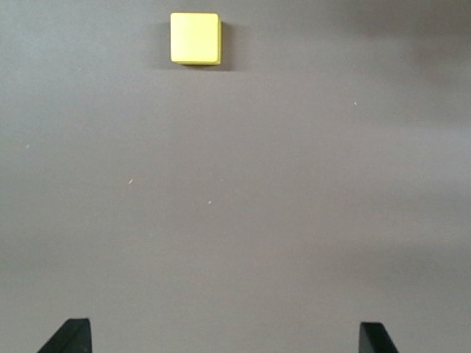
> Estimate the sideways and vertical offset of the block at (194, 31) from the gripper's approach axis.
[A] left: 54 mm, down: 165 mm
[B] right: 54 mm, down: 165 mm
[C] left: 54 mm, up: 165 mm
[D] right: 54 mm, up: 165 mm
C
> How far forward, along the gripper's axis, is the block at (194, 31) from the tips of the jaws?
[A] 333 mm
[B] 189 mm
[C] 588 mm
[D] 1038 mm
A
